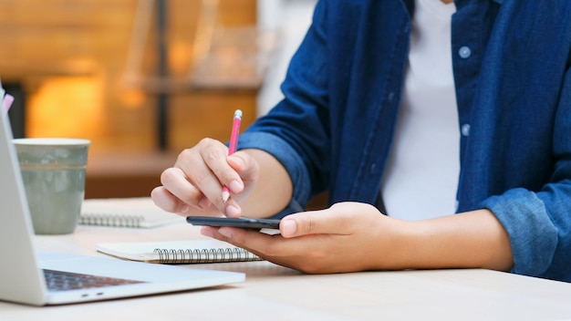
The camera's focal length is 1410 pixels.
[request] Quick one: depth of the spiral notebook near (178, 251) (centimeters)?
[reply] I'd estimate 153.0 cm.
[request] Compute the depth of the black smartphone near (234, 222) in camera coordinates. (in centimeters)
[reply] It's roughly 144.3 cm from the lens.
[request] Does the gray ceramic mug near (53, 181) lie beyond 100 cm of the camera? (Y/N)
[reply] Y
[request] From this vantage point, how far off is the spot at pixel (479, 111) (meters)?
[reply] The depth is 1.917 m.
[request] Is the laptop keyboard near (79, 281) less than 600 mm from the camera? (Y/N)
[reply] N
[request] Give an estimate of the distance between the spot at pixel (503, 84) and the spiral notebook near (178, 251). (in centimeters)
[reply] Roughly 60.2 cm.
